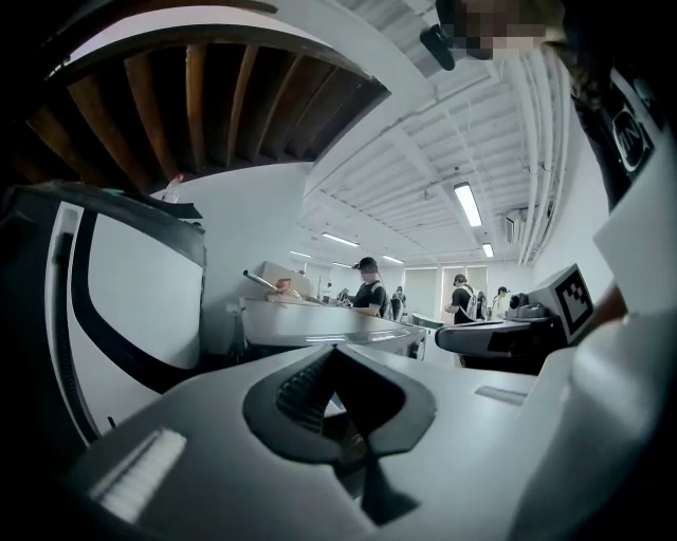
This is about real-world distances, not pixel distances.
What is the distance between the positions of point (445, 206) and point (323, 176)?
223.5 centimetres

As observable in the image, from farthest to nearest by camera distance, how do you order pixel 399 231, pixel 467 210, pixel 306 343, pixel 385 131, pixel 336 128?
1. pixel 399 231
2. pixel 467 210
3. pixel 336 128
4. pixel 385 131
5. pixel 306 343

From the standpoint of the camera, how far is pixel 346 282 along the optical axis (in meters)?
5.245

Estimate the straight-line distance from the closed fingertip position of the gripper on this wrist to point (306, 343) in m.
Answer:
0.176

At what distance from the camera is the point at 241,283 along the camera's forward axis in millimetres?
1463

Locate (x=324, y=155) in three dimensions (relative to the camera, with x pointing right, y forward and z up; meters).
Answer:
(-0.119, 1.623, 1.315)

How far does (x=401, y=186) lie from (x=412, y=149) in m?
0.908

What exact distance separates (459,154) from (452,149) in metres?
0.137

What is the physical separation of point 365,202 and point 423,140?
1.655 meters

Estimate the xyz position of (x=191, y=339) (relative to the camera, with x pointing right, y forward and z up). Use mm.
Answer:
(-375, 316, -187)

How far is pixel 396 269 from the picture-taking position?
16.798 ft

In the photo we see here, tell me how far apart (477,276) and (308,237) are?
18.149ft

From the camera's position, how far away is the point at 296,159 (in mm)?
1689

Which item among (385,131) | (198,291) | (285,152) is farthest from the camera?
(285,152)

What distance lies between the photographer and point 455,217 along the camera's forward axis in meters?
2.673

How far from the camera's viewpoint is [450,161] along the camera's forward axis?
1.535 metres

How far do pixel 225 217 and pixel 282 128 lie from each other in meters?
0.988

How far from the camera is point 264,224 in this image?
1603 mm

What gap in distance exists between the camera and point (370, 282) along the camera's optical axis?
1.882 metres

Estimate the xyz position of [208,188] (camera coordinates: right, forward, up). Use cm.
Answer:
(-120.3, 120.1, 77.2)

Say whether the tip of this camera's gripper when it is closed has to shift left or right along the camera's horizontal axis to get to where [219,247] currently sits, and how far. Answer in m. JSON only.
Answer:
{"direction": "left", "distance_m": 1.096}

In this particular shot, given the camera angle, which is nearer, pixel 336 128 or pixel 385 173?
pixel 336 128

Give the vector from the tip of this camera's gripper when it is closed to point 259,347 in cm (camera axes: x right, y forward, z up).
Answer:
(-12.3, 10.9, -6.8)

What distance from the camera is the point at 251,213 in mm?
1498

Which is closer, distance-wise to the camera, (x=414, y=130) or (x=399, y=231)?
(x=414, y=130)

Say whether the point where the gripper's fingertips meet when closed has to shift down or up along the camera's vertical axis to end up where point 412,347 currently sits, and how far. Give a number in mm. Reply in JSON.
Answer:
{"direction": "down", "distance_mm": 190}

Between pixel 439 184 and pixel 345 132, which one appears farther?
pixel 439 184
